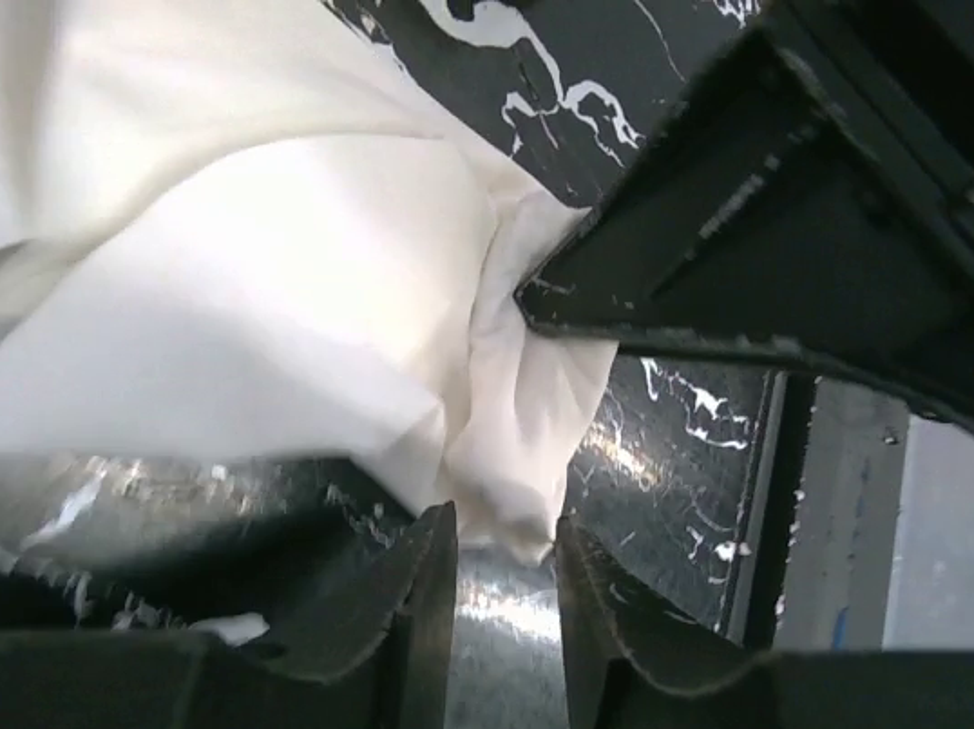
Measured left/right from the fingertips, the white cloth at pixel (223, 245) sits 5.0 cm left.
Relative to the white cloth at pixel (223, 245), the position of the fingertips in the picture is lower.
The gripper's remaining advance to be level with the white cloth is 2.4 cm.
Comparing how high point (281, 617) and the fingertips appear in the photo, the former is lower.
